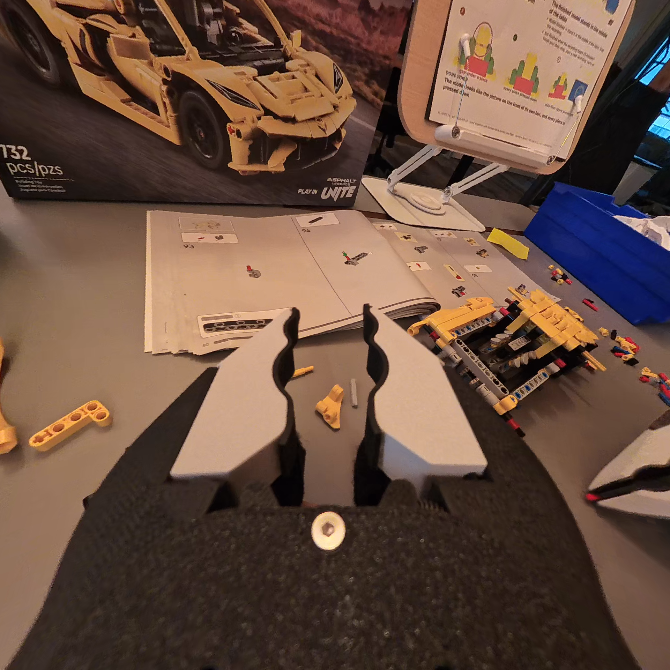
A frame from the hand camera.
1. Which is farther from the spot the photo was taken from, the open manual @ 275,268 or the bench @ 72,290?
The open manual.
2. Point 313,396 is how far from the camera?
About 21.1 cm.
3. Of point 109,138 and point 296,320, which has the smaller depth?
Point 296,320.
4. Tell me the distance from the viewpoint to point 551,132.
About 42.3 cm.
